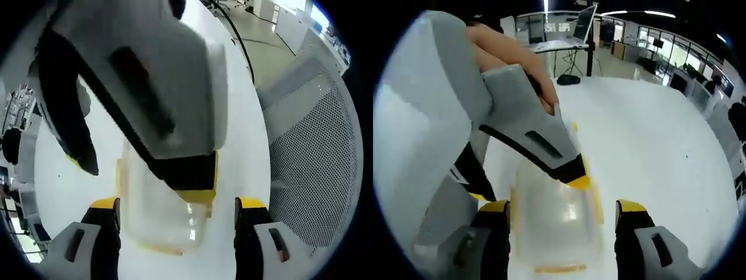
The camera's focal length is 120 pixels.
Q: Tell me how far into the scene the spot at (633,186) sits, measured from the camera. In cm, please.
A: 21.6 centimeters.
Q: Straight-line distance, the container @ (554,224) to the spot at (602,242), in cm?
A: 9.6 centimeters.
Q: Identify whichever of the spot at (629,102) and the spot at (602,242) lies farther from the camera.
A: The spot at (629,102).
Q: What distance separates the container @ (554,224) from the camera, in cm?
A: 18.4 centimeters.
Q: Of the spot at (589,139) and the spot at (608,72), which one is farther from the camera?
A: The spot at (608,72).
